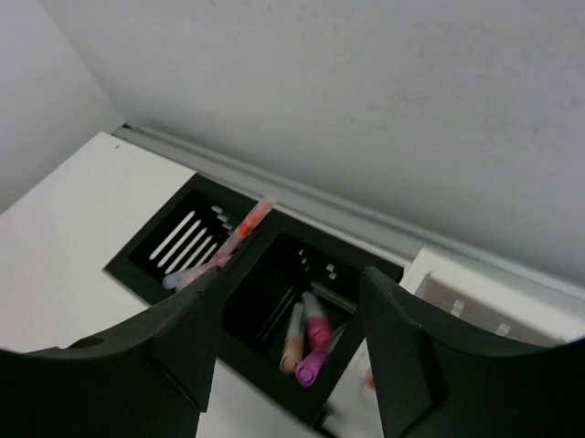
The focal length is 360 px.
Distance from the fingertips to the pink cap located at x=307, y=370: 0.073 m.
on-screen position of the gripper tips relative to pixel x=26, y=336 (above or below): Above.
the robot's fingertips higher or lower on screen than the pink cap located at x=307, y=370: Higher.
